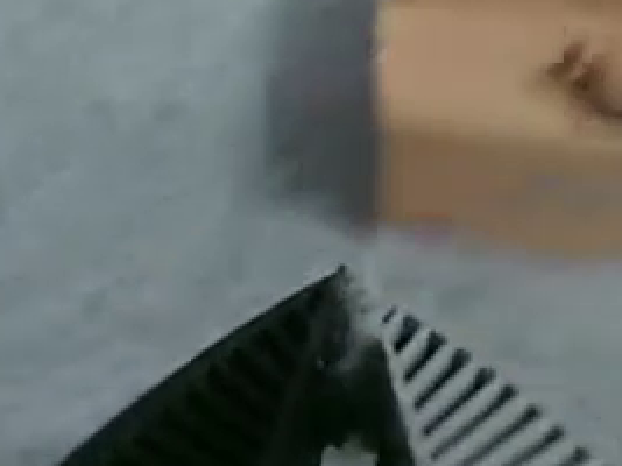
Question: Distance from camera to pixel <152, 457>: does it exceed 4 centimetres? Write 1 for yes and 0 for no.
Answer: 1

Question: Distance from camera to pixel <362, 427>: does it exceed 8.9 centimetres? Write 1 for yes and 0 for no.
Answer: 1

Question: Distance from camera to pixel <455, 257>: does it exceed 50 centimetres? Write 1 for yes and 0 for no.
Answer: 0

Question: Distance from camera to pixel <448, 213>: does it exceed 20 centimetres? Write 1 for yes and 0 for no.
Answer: 1

